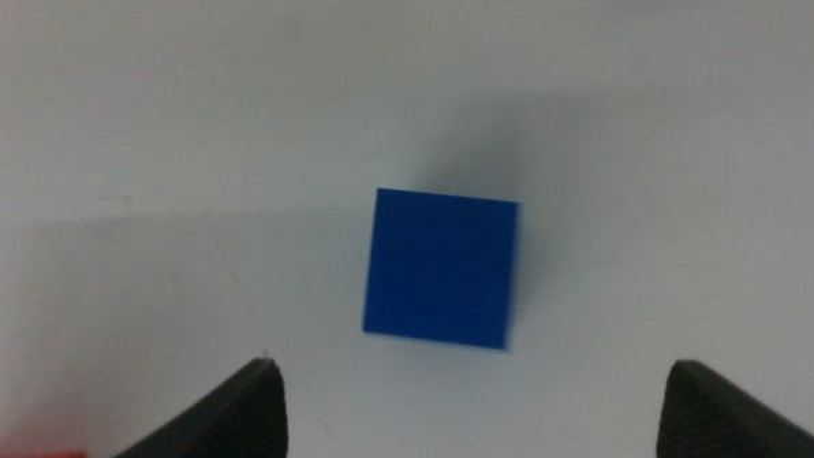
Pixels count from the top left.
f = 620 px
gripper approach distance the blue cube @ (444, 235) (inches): 3.9
